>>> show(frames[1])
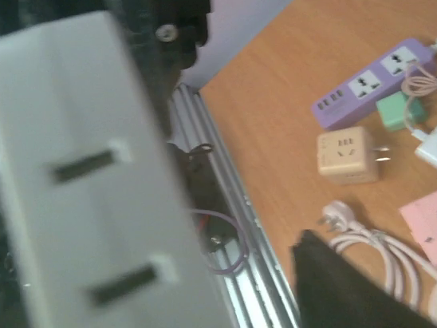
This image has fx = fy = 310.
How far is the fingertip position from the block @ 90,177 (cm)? 7.0
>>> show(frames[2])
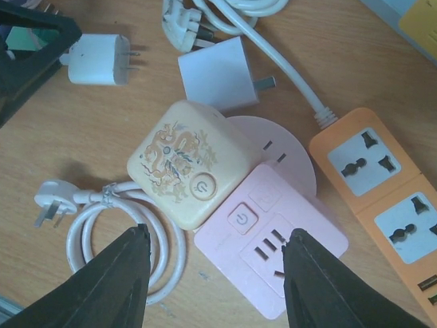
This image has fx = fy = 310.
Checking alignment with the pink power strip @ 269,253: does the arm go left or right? right
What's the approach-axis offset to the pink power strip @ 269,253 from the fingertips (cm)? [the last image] 4.5
